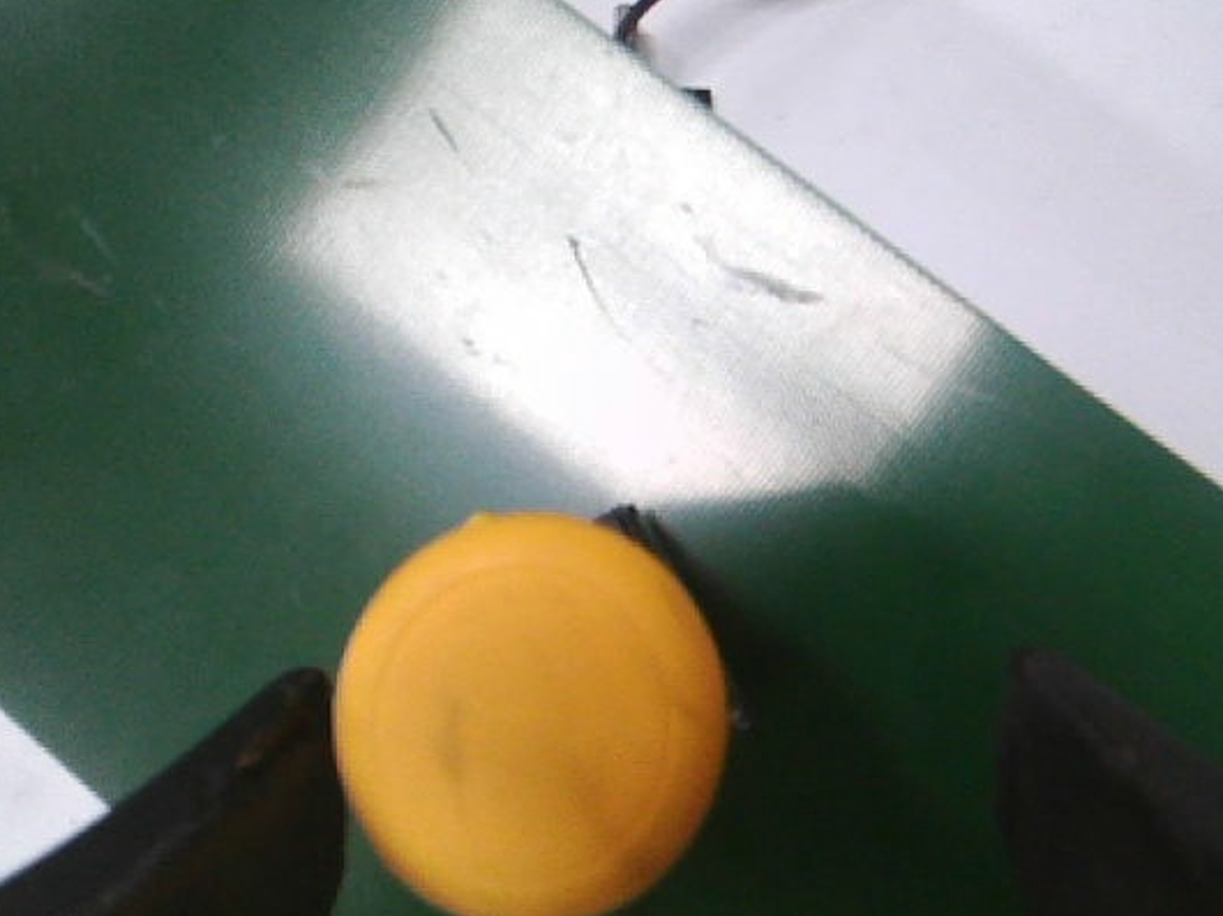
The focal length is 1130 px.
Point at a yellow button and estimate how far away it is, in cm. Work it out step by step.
Pixel: (534, 718)
Opposite edges: (429, 547), (636, 897)
Size in the image = √((636 - 429)² + (897 - 547)²) = 407 px
Real size ≈ 3.5 cm
Distance = focal length · real size / size in the image = 1130 · 3.5 / 407 = 9.7 cm
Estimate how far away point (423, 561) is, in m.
0.104
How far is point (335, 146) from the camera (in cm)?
19.3
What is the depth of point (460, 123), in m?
0.191
